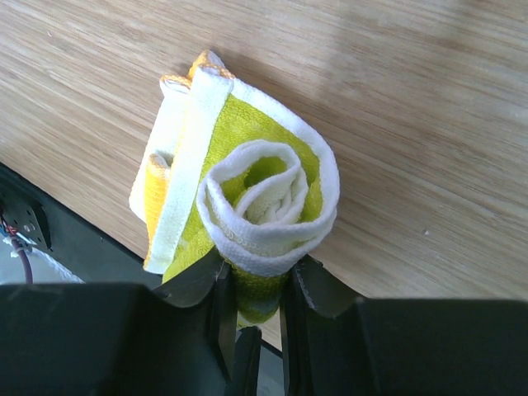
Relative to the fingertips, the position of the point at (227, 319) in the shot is lower.
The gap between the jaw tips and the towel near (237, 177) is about 4 cm.
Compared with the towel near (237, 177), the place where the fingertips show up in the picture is lower.
